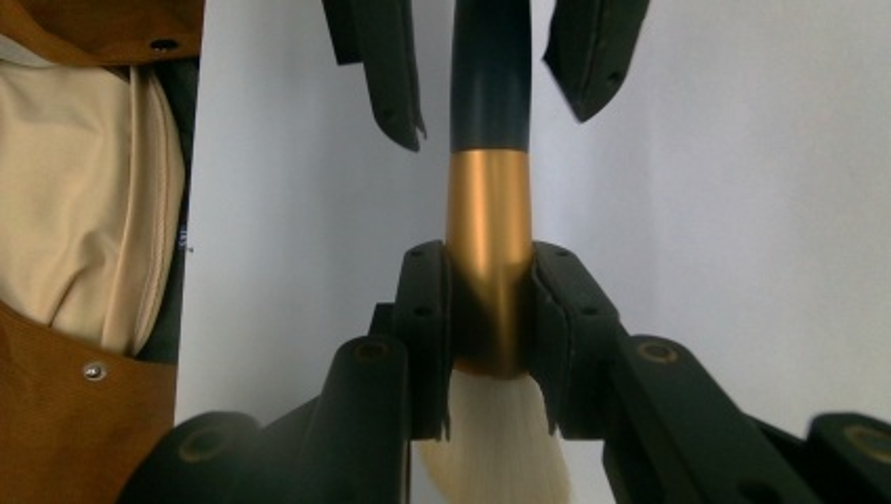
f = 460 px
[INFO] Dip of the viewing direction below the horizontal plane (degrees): 84
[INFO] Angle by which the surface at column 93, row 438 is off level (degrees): 37
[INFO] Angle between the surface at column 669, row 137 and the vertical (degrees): 90
